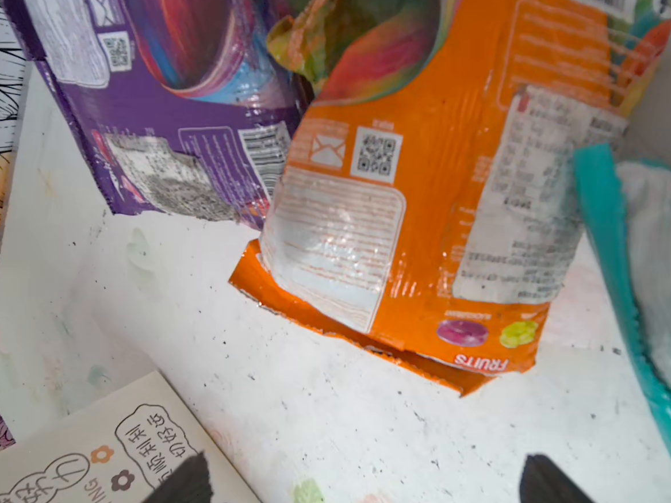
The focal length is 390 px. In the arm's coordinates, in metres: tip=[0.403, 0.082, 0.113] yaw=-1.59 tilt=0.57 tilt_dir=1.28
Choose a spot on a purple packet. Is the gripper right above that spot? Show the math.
Purple packet: pixel (136, 15)
Where the gripper would land: (441, 362)
Gap right in the image ≈ -0.103 m
Gap up in the image ≈ 0.109 m
Image right, in the arm's axes = (cos(yaw), sin(yaw)) = (cos(-1.59), sin(-1.59)) = (-0.019, -1.000)
Image up, in the arm's axes = (-sin(yaw), cos(yaw)) = (1.000, -0.019)
Move = gap right × image right + gap up × image up = -0.103 × (-0.019, -1.000) + 0.109 × (1.000, -0.019) = (0.111, 0.101) m
Target = tip + move = (0.403, 0.082) + (0.111, 0.101) = (0.514, 0.183) m
Length of the move = √(0.111² + 0.101²) = 0.150 m
Lined up (within 0.02 m)? 0.150 ≥ 0.02, so no
